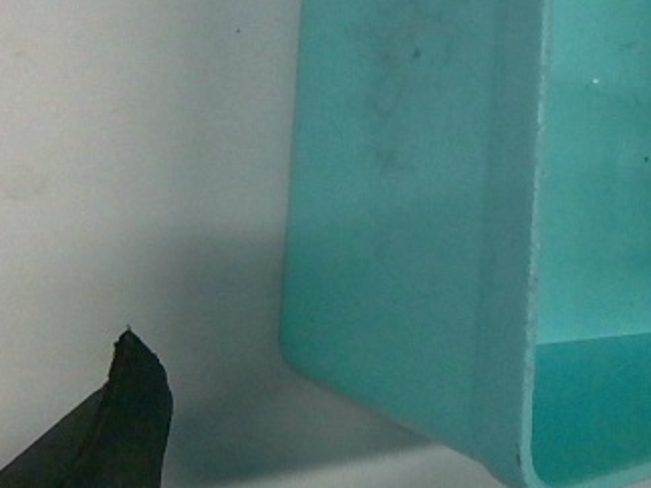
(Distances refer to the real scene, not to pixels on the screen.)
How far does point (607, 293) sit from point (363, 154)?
178 millimetres

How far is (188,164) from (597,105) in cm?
18.2

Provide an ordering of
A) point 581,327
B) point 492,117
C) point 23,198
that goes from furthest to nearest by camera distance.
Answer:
1. point 581,327
2. point 23,198
3. point 492,117

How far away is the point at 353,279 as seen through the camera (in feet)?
0.67

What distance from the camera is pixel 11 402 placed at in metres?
0.20

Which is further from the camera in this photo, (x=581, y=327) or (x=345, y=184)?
(x=581, y=327)

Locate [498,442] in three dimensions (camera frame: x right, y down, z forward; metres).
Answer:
(0.034, 0.039, 0.160)

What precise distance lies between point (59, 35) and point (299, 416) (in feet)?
0.40

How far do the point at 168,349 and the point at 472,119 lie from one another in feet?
0.34

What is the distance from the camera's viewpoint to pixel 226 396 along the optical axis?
231 millimetres

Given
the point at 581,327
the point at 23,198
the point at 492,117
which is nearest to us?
the point at 492,117

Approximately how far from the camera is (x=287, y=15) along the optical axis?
0.23 meters

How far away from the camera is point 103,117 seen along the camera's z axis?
0.21 metres

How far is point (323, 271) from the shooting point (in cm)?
21.8

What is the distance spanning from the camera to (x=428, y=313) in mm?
178

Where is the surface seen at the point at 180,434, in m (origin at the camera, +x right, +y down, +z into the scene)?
(-0.037, 0.050, 0.225)

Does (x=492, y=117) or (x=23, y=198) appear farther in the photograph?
(x=23, y=198)

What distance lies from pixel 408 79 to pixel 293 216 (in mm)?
64

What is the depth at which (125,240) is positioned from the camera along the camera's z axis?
212 mm

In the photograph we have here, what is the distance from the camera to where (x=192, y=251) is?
0.729ft

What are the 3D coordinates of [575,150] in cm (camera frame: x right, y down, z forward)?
(10.0, -3.7, 31.4)

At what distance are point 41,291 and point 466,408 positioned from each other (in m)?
0.10

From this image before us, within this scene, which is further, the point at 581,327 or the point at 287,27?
the point at 581,327
